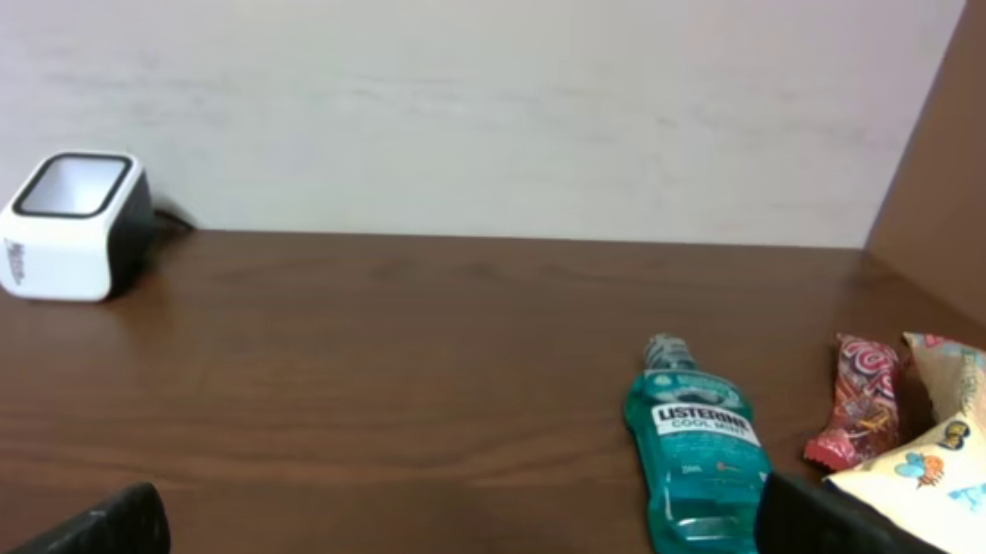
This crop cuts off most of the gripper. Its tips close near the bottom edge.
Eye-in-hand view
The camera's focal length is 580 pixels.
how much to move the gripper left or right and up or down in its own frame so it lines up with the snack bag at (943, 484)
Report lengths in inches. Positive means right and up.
[9.0, -4.3]
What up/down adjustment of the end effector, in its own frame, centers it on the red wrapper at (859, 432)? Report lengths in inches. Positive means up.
-5.3
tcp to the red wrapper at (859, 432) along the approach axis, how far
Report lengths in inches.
8.5
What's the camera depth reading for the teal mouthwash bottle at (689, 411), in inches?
13.2
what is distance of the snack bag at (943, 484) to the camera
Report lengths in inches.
10.6
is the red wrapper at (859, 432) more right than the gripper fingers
Yes
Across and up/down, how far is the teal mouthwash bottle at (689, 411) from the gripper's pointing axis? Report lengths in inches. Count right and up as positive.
[5.4, -4.6]
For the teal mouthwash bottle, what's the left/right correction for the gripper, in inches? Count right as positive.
5.4
